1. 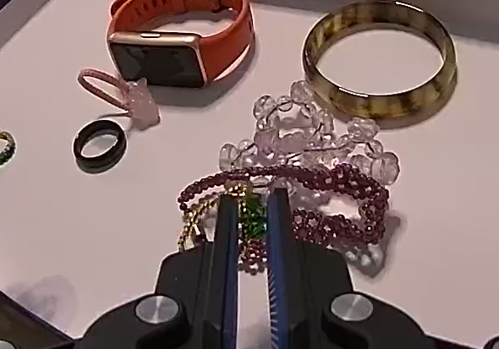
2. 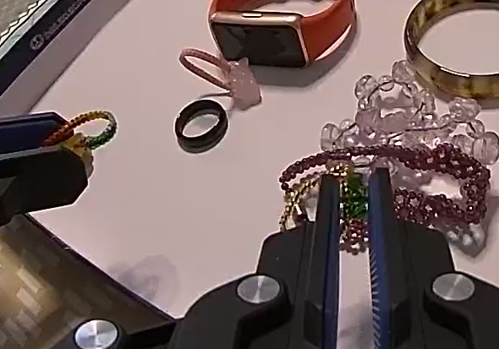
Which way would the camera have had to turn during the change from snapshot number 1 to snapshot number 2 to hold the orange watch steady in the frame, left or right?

Right

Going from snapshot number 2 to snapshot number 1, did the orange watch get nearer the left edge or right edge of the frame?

Left edge

